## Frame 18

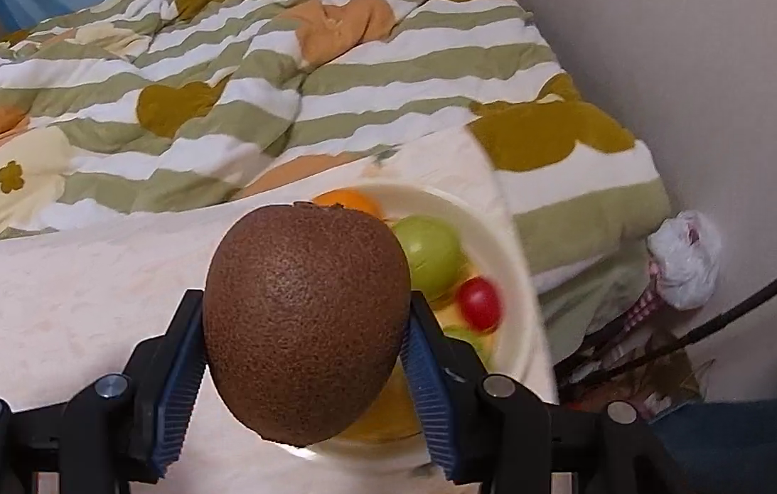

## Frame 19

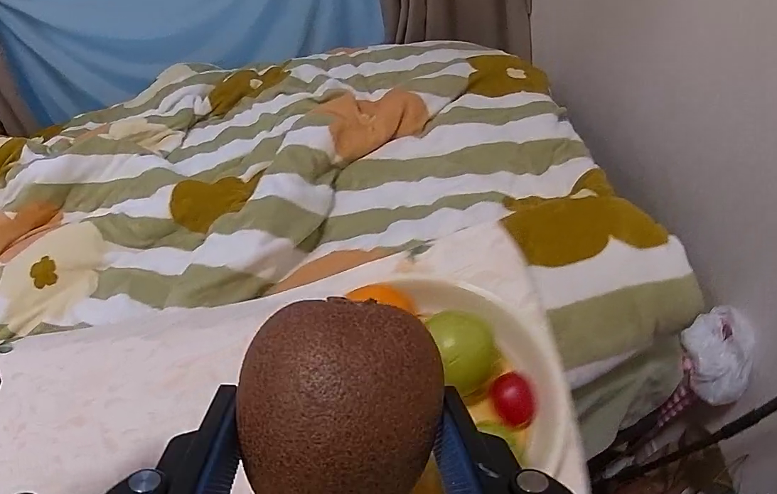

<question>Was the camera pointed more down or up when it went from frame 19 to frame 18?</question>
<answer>Down</answer>
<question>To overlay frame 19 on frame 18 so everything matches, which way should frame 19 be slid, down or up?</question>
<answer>Up</answer>
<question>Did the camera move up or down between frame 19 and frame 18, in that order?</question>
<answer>Down</answer>
